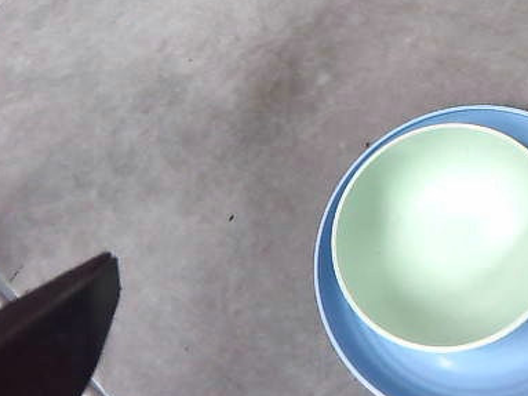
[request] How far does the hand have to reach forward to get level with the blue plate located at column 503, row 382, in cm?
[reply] 17.3 centimetres
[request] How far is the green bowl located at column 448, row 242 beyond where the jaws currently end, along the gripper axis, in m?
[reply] 0.247 metres
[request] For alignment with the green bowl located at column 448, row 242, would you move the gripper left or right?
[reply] right
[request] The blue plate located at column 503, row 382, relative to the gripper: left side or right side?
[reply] right
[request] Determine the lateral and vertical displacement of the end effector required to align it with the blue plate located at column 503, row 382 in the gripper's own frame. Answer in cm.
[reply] 8.8 centimetres to the right, then 19.5 centimetres down
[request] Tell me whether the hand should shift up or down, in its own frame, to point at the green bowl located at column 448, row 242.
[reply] down
